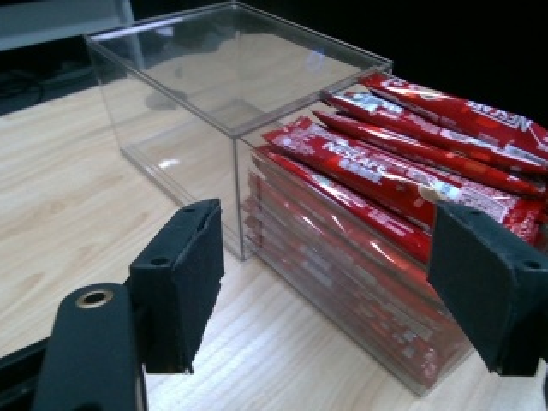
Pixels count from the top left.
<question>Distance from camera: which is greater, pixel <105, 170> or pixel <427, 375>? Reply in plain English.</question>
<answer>Pixel <105, 170> is the farther one.</answer>
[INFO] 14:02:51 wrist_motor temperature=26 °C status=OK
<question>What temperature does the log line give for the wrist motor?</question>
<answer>The log line gives a wrist motor temperature of 26 °C.</answer>
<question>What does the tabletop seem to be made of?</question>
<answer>It seems to be made of light-coloured wood or a wood-look laminate.</answer>
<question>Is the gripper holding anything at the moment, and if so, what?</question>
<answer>No, its fingers are open and don't appear to be holding anything.</answer>
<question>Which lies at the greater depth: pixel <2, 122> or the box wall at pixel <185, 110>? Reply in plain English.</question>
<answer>My answer is pixel <2, 122>.</answer>
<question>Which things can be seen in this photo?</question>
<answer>Clear box, red Nescafe packets, table, black gripper fingers</answer>
